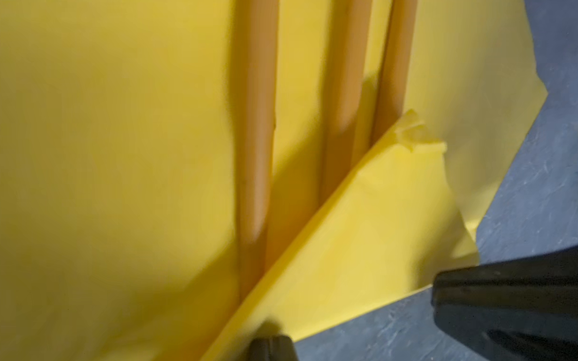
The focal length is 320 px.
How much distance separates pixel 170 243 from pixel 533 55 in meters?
0.188

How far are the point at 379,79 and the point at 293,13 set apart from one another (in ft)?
0.125

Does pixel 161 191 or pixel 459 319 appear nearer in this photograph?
pixel 161 191

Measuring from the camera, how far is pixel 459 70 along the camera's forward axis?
130mm

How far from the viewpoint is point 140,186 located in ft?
0.219

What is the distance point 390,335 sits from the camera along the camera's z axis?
153 millimetres

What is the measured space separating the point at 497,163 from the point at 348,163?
0.115 meters

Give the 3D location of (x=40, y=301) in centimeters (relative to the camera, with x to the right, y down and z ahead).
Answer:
(-4.9, 2.2, 5.9)

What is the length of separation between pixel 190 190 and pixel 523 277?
0.322ft

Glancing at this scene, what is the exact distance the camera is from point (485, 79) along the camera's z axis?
14.4 cm

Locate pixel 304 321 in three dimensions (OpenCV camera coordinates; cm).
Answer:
(0.4, 3.9, 9.6)

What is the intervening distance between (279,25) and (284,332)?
0.078 meters

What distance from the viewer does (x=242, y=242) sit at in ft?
0.276

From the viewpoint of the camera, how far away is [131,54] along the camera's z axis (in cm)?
6.0

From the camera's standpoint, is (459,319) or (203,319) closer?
(203,319)

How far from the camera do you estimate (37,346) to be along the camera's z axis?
0.200ft

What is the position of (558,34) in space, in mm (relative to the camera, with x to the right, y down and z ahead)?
(141, -72, 179)

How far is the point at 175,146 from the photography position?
6.9cm

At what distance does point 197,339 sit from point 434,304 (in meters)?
0.077

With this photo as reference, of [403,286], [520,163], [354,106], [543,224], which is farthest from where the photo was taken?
[543,224]

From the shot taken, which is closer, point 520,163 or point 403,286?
point 403,286

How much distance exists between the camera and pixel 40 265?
58mm

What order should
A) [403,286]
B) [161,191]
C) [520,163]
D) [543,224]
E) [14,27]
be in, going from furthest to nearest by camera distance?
[543,224]
[520,163]
[403,286]
[161,191]
[14,27]
